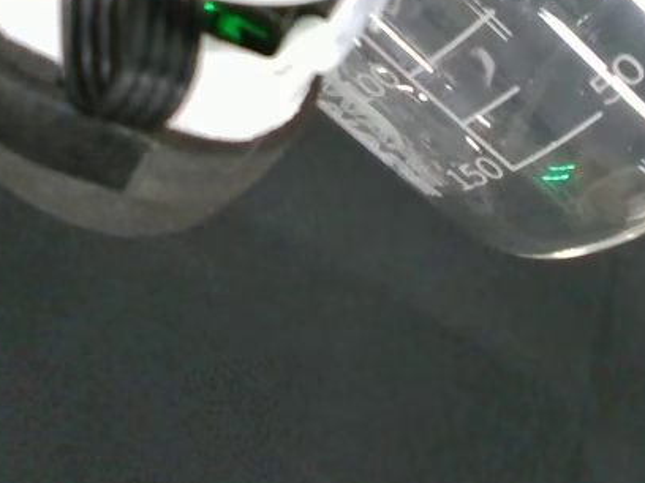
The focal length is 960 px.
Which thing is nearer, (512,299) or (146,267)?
(146,267)

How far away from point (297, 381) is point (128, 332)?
0.188ft

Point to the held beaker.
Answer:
[565, 86]

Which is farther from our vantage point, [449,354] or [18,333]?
[449,354]

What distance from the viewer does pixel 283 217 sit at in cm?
29.6

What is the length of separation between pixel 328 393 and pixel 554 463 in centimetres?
10.1

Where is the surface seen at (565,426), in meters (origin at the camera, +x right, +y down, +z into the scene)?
(0.088, 0.067, 0.356)

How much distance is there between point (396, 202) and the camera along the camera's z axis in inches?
12.71

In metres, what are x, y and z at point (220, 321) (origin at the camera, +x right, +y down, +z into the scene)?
(-0.030, 0.023, 0.280)

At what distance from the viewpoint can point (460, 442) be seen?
32.7 centimetres

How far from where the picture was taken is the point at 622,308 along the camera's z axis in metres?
0.38

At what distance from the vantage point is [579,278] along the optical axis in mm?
370

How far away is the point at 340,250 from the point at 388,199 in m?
0.03

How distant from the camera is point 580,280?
37.0 cm

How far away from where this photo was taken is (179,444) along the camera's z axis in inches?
10.57

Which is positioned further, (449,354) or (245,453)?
(449,354)

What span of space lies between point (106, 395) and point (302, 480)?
68mm

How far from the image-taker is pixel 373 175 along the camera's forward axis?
0.32 metres
